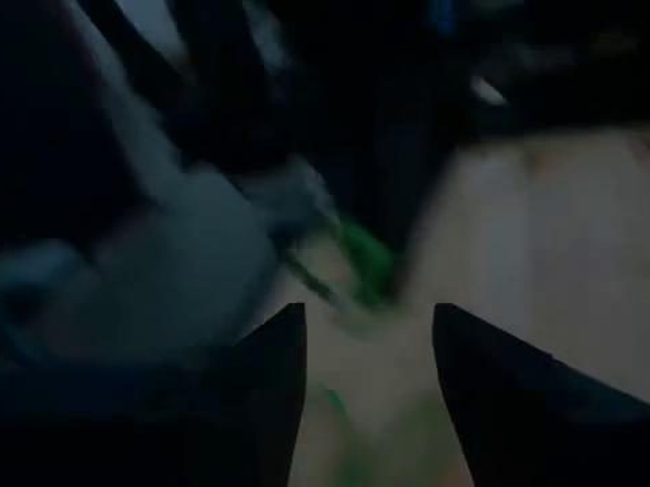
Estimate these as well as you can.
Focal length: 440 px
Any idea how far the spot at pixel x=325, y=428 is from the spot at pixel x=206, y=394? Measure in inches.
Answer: Approximately 8.5 inches.
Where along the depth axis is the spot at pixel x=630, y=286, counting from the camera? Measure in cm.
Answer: I'd say 28.3 centimetres.
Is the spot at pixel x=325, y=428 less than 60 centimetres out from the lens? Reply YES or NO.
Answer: YES
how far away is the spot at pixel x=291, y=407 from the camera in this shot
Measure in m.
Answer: It's 0.087 metres away.
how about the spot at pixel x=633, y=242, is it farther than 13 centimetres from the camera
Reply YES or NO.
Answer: YES
